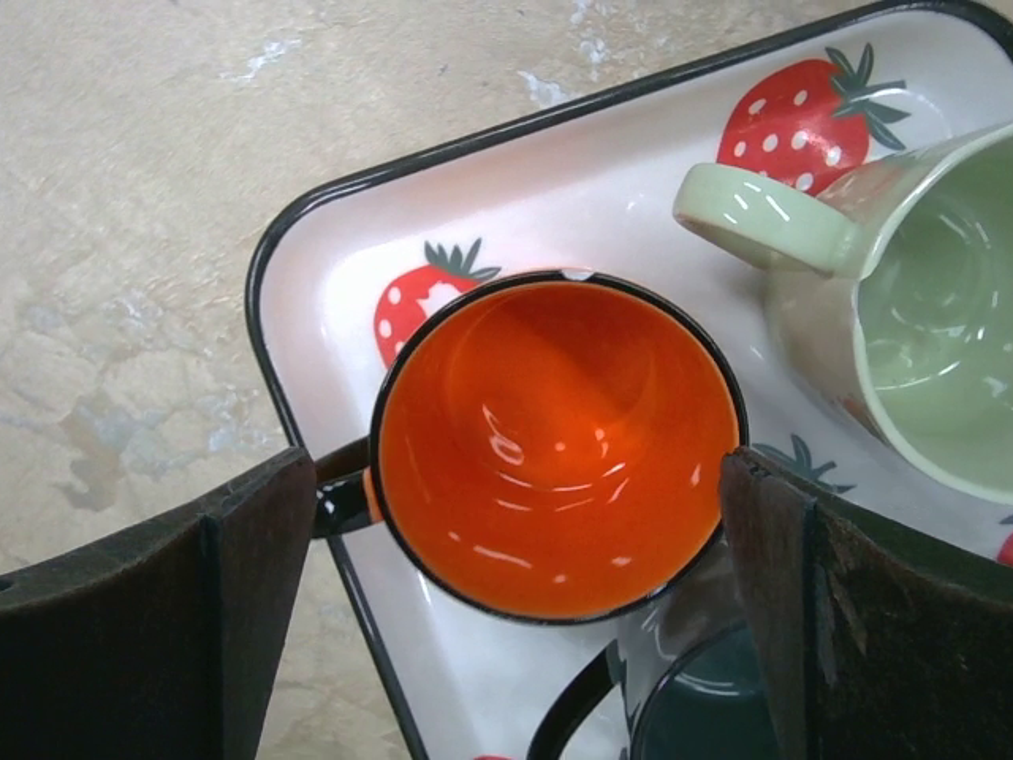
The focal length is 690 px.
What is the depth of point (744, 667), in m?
0.259
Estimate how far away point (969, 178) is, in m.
0.191
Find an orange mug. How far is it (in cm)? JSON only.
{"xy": [532, 466], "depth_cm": 20.7}
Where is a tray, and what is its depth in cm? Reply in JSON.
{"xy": [551, 189], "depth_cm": 23.1}
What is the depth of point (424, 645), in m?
0.266
